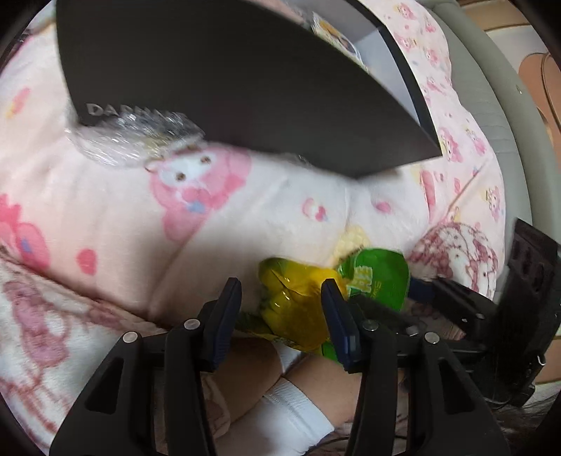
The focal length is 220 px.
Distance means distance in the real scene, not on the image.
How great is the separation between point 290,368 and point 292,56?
21.0 centimetres

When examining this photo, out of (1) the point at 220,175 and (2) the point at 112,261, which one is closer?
(2) the point at 112,261

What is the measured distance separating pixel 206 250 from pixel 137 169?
0.221 feet

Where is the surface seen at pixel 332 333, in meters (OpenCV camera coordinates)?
(0.023, 0.045, 0.084)

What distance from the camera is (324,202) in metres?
0.179

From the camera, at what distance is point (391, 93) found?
0.091m

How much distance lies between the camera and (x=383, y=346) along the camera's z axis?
61 millimetres

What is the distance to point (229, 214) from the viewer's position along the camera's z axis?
138 millimetres

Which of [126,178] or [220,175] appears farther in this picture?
[220,175]

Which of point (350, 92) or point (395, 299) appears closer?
point (350, 92)

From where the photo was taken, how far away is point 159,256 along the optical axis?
11.0 centimetres

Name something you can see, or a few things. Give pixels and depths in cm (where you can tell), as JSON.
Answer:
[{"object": "clear plastic wrapper", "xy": [129, 137]}, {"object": "blanket", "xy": [105, 218], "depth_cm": 9.2}]

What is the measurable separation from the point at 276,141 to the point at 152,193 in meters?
0.095

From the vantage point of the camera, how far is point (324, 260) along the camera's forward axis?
6.36 inches

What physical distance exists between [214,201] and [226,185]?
15mm

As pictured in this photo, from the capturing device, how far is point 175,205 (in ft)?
0.392

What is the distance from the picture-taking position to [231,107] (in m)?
0.109

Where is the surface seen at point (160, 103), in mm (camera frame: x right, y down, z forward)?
(-68, -72, 94)
